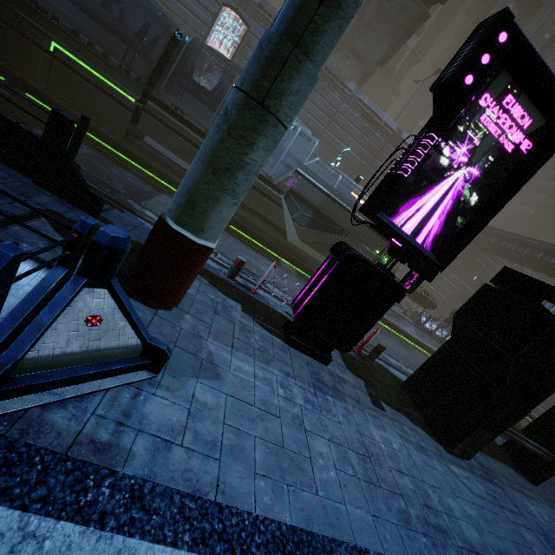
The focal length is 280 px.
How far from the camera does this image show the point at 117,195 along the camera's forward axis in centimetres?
748

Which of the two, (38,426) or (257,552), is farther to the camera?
(257,552)

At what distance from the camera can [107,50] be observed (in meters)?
10.8

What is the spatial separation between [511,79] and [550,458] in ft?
30.8

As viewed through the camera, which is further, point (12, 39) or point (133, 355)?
point (12, 39)

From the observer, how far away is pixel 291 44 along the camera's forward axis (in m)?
2.94

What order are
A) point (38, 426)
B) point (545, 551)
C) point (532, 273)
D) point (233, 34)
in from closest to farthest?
point (38, 426) → point (545, 551) → point (233, 34) → point (532, 273)

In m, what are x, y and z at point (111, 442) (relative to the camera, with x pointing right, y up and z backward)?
(-1.37, -1.36, -2.29)

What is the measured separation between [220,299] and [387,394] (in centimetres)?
457

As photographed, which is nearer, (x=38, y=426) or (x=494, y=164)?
(x=38, y=426)

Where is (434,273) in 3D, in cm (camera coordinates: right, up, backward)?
(295, 7, -523)

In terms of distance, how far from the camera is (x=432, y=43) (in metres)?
42.3

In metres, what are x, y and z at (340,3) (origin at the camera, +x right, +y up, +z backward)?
(0.65, 2.85, -2.89)

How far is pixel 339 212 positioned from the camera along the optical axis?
13.7 m

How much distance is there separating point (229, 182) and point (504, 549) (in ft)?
22.9

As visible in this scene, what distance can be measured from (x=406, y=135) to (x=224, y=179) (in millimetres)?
33061

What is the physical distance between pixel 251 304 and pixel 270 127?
373 centimetres

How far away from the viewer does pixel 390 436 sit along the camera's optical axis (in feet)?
16.8

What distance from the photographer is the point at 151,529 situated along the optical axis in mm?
1998

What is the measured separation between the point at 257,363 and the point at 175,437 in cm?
192

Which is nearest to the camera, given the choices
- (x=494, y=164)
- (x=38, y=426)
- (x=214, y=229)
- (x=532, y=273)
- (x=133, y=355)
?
(x=38, y=426)

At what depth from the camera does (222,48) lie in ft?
81.3

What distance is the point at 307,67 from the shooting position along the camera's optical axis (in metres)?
3.04
